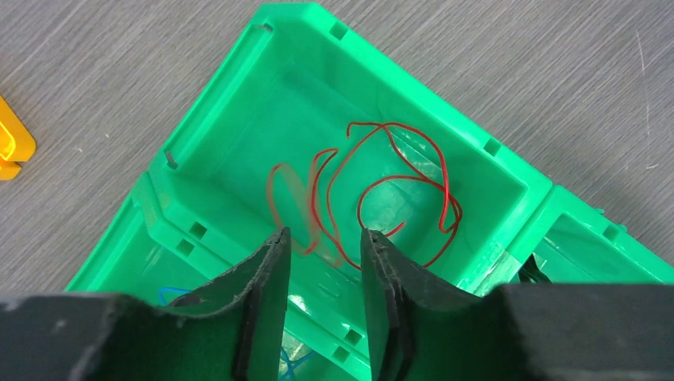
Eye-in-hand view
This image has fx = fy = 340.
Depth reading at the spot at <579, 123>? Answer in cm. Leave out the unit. 23.9
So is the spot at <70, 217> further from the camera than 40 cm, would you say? no
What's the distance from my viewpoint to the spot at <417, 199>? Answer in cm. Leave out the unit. 23.7
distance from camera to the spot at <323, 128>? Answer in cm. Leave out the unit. 23.3
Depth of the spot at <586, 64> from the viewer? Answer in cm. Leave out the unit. 23.7
